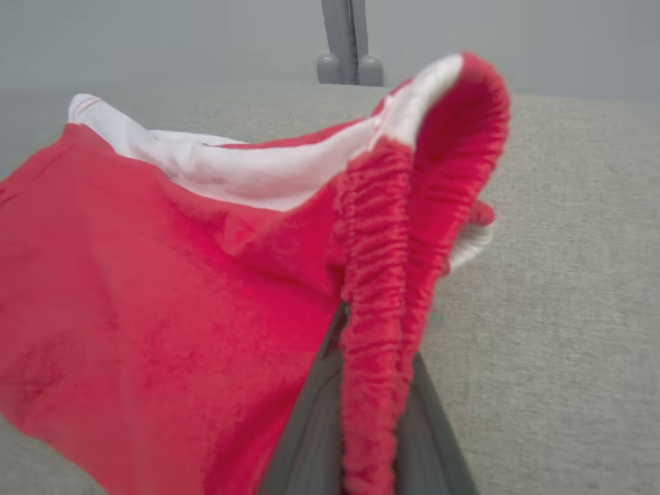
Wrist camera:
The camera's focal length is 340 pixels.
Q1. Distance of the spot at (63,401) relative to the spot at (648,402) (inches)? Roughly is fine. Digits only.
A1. 9

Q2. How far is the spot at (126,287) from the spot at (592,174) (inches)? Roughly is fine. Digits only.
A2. 10

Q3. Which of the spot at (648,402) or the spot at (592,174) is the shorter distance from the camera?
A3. spot at (648,402)

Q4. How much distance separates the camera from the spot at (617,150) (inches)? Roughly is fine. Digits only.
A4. 7

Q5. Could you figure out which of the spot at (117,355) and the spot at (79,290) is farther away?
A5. spot at (79,290)

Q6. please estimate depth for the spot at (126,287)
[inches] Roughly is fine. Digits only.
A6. 6

